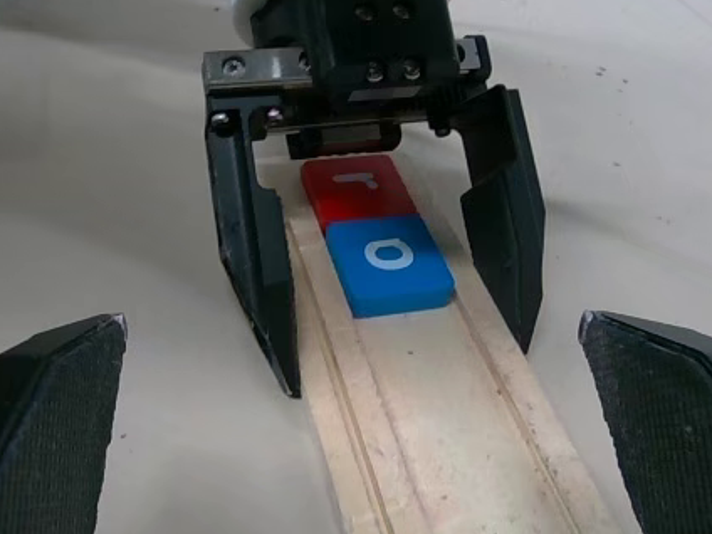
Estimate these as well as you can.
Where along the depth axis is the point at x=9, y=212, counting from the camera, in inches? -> 7.7 in
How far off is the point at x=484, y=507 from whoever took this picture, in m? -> 0.152 m
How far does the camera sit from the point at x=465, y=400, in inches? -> 6.7 in
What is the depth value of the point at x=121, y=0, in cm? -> 30.5 cm
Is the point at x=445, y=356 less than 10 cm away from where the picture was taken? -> no
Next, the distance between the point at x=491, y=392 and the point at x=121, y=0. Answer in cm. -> 25.3 cm
